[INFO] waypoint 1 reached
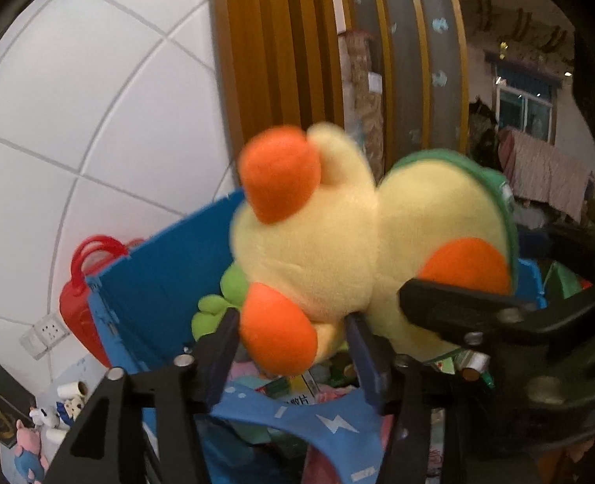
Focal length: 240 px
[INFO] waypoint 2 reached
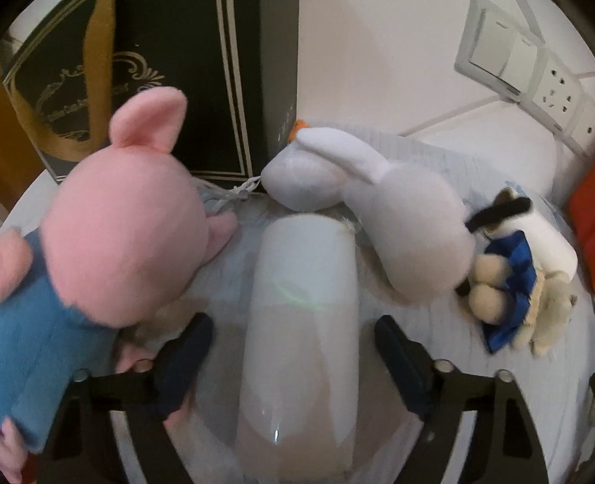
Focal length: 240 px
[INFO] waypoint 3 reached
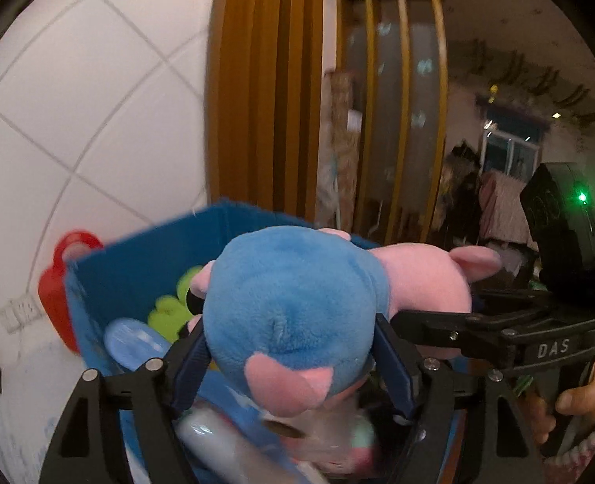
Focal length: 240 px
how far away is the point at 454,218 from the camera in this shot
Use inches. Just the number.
112.5

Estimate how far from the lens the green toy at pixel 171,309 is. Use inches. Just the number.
18.2

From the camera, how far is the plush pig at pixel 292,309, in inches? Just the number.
3.7

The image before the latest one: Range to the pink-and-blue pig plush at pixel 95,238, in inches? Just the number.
2.6

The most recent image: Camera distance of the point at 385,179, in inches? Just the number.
51.2

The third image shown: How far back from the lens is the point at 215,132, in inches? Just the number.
24.9

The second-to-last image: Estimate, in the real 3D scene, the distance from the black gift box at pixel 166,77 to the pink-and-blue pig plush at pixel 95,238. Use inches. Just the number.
3.0

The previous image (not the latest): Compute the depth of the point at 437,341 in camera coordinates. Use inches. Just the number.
4.3

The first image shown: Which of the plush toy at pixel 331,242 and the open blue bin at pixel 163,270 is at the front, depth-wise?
plush toy

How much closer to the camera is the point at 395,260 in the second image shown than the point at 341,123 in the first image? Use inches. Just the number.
29.3

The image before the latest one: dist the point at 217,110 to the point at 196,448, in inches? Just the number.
6.5

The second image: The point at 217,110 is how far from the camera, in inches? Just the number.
3.9

